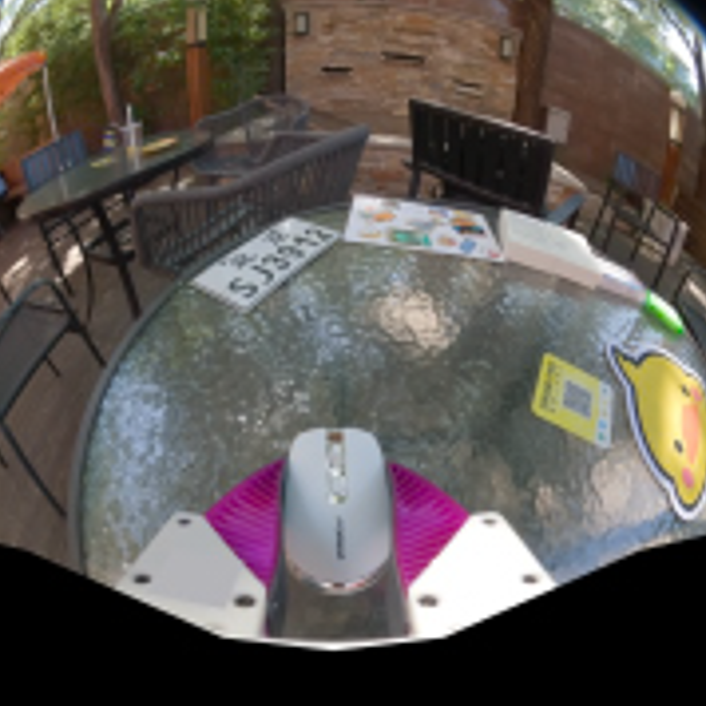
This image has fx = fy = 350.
The camera's distance to point (57, 259) comes out to 1.298 m.
The camera sees point (454, 180) at a depth of 0.932 m.
The straight-line distance between point (454, 180) and point (573, 414) is 0.897 m.
As the crow flies, point (596, 335) to point (57, 259) is 2.160 m.
Comparing point (366, 61) and point (573, 414), the more distant object is point (366, 61).
